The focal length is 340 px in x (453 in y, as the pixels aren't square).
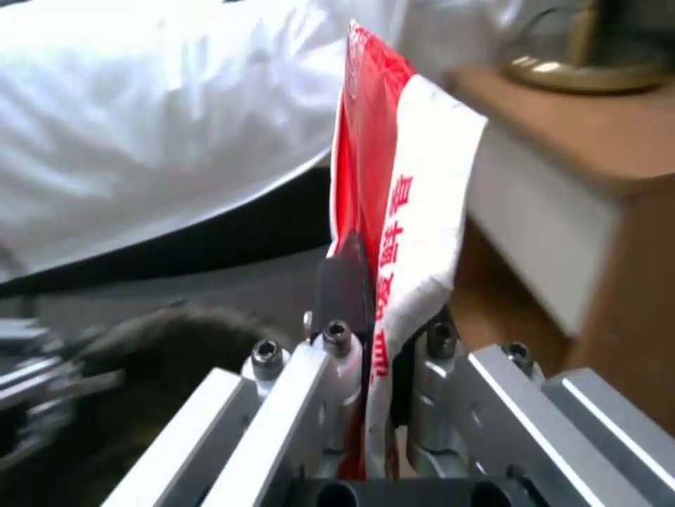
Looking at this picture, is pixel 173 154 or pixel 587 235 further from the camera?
pixel 173 154

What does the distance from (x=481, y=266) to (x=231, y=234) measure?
22.77 inches

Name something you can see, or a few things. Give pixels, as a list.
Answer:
- wrapper (394,176)

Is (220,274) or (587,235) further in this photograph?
(220,274)

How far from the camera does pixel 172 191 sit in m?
0.571

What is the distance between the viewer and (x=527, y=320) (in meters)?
0.737

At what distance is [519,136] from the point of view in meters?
0.437

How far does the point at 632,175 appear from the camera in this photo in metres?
0.309

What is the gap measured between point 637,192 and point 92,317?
0.866m

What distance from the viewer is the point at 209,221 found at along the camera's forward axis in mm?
638

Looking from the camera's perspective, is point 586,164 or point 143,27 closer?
point 586,164

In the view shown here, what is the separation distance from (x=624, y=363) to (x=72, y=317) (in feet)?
3.034

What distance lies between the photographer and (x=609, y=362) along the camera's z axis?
0.400 metres

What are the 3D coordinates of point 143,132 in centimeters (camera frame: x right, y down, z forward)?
(-30.9, -14.4, 53.8)

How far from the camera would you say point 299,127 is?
1.787 ft

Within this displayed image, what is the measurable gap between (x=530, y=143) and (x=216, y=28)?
1.562 ft

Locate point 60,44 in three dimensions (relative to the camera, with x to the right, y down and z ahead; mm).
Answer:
(-439, -247, 534)

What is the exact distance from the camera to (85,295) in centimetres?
68.1
